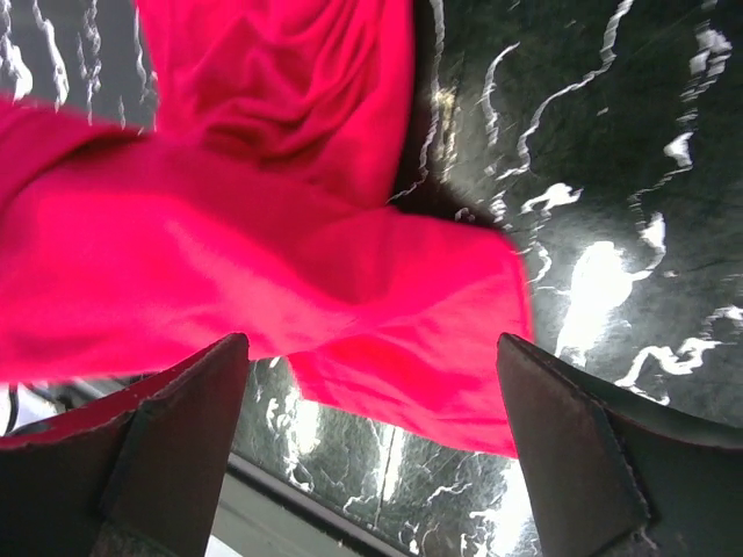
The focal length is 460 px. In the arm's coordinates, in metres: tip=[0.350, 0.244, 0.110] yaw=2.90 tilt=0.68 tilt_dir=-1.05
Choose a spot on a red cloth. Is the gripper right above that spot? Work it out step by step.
Red cloth: at (426, 301)
Going straight down, the gripper lands at: (452, 270)
Error right in the picture ≈ -0.010 m
Error up in the picture ≈ -0.015 m
Picture right, in the arm's axes = (cos(yaw), sin(yaw)) = (cos(2.90), sin(2.90)) = (-0.971, 0.239)
Picture up, in the arm's axes = (-sin(yaw), cos(yaw)) = (-0.239, -0.971)
Move = error right × picture right + error up × picture up = -0.010 × (-0.971, 0.239) + (-0.015) × (-0.239, -0.971) = (0.013, 0.012) m
Goal = tip + move = (0.350, 0.244) + (0.013, 0.012) = (0.363, 0.256) m
Distance to move = √(0.013² + 0.012²) = 0.018 m
Lined up (within 0.02 m)? 0.018 < 0.02, so yes
